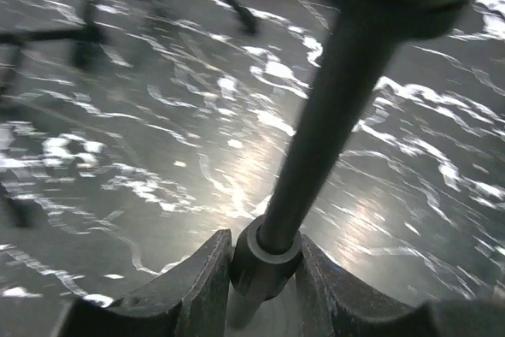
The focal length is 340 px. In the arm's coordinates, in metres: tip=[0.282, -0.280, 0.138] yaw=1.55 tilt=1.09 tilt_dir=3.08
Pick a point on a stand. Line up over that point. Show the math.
Stand: pixel (329, 128)
Where the gripper would land: (262, 240)
Error right in the picture ≈ 0.006 m
Error up in the picture ≈ 0.014 m
Picture right, in the arm's axes = (cos(yaw), sin(yaw)) = (cos(1.55), sin(1.55)) = (0.021, 1.000)
Picture up, in the arm's axes = (-sin(yaw), cos(yaw)) = (-1.000, 0.021)
Move = error right × picture right + error up × picture up = 0.006 × (0.021, 1.000) + 0.014 × (-1.000, 0.021) = (-0.014, 0.006) m
Target = tip + move = (0.282, -0.280) + (-0.014, 0.006) = (0.268, -0.274) m
Distance to move = √((-0.014)² + 0.006²) = 0.015 m
Lined up to begin with (within 0.02 m)? 0.015 < 0.02, so yes
